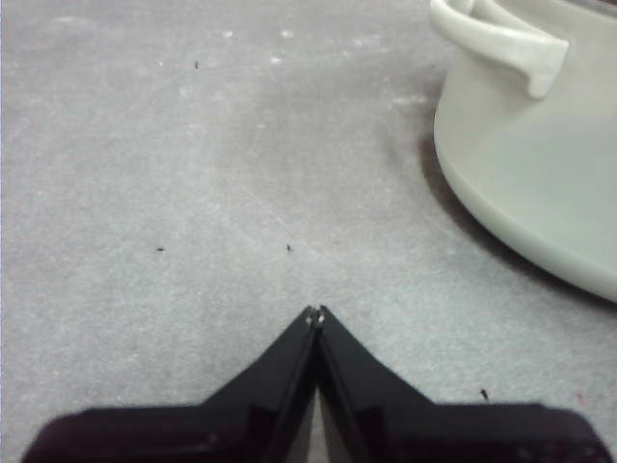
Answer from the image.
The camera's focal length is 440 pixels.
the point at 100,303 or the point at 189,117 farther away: The point at 189,117
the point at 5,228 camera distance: 248 millimetres
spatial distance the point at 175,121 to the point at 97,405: 225 millimetres
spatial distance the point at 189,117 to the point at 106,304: 182 millimetres
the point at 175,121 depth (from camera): 340 millimetres
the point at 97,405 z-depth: 179 millimetres
